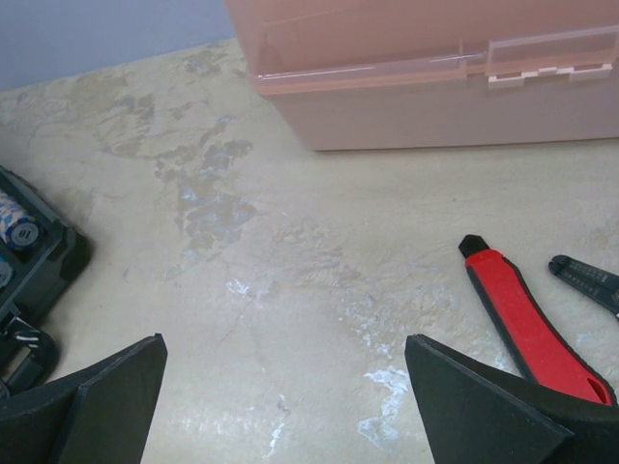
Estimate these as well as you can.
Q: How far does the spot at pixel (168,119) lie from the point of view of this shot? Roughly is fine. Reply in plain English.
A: From where the picture was taken, the spot at pixel (168,119) is about 53 cm away.
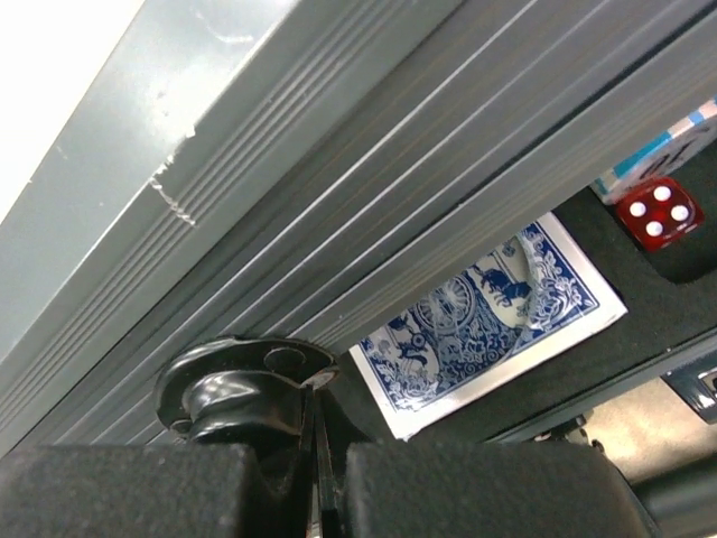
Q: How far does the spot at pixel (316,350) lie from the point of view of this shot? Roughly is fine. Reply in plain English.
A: From where the picture was taken, the spot at pixel (316,350) is about 10 cm away.
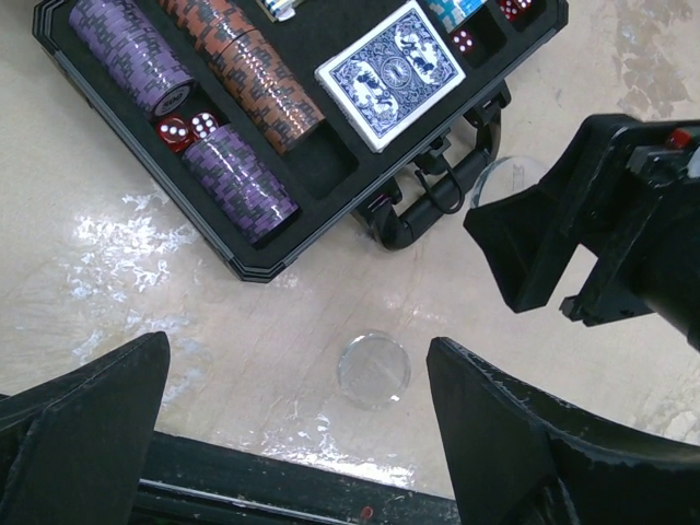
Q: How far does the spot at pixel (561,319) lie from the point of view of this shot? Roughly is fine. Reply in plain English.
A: From where the picture was taken, the spot at pixel (561,319) is about 44 cm away.
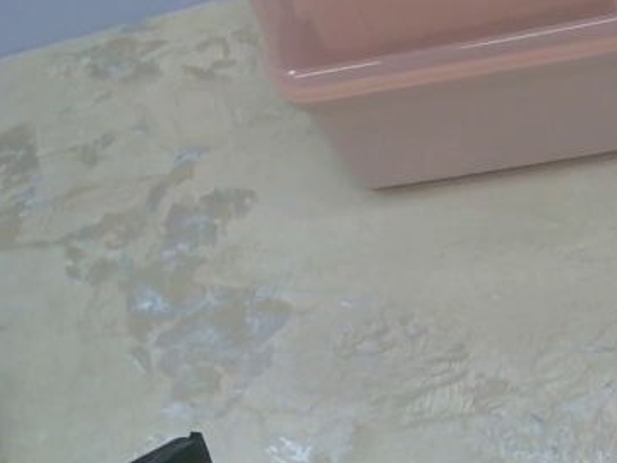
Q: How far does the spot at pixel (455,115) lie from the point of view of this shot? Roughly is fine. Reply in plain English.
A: From where the picture was taken, the spot at pixel (455,115) is about 36 cm away.
